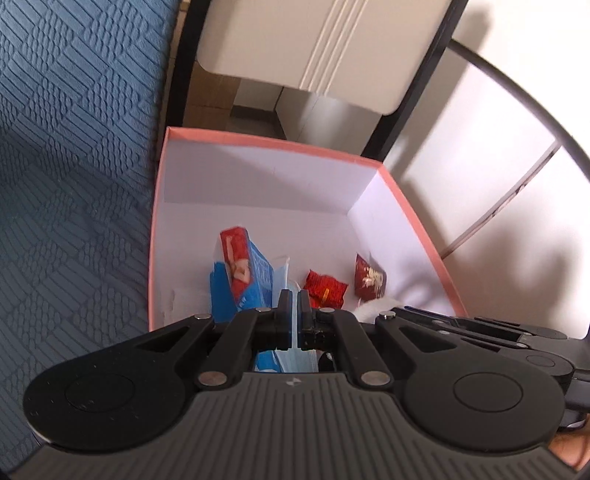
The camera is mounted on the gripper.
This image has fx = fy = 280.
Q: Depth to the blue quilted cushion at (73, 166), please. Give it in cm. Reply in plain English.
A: Close to 27.6 centimeters.
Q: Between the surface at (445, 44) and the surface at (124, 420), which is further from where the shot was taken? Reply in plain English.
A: My answer is the surface at (445, 44).
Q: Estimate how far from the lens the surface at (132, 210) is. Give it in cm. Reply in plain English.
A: 31.9 centimeters, roughly.
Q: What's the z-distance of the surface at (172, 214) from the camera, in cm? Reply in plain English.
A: About 34.1 centimeters.
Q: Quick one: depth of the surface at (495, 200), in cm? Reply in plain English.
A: I'd say 34.5 centimeters.
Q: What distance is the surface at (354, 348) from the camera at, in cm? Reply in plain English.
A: The camera is 7.4 centimeters from the surface at (354, 348).
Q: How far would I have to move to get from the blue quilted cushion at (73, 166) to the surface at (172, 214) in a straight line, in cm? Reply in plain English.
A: Straight line: 16.4 centimeters.
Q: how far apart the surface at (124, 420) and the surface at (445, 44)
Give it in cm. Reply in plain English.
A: Approximately 48.1 centimeters.
